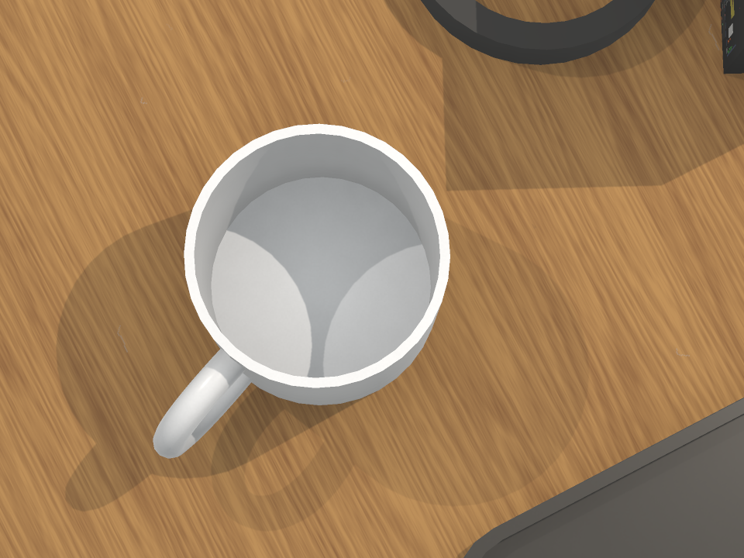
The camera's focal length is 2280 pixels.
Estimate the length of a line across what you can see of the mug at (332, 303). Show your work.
Physical span ≈ 7.5 cm
Edges: (187, 281), (434, 320)
Apparent span = √((434 - 187)² + (320 - 281)²) = 250 px
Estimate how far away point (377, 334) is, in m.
0.760
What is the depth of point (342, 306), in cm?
76.1
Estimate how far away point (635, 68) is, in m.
0.775
